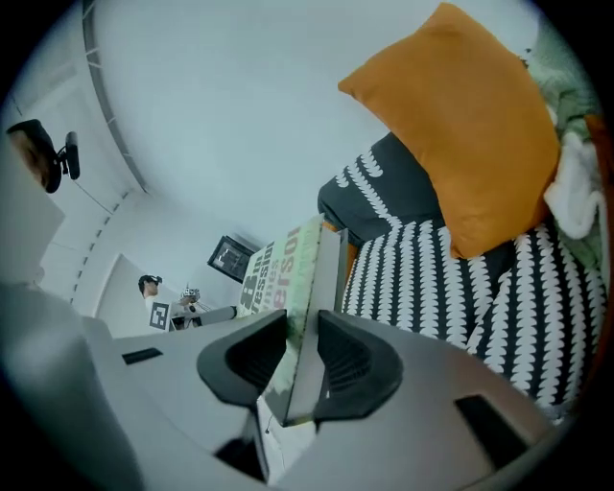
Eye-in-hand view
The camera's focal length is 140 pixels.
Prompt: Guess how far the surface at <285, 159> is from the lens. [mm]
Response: 628 mm.

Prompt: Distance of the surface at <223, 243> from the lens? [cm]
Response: Roughly 143.8 cm from the viewpoint.

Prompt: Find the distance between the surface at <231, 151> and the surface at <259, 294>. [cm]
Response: Looks like 84.9 cm.

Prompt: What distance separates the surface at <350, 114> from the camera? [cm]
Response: Around 37.8 cm.

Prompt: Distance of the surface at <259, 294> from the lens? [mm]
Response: About 153 mm from the camera.

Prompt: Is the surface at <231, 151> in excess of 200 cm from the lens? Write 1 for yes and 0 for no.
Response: 0

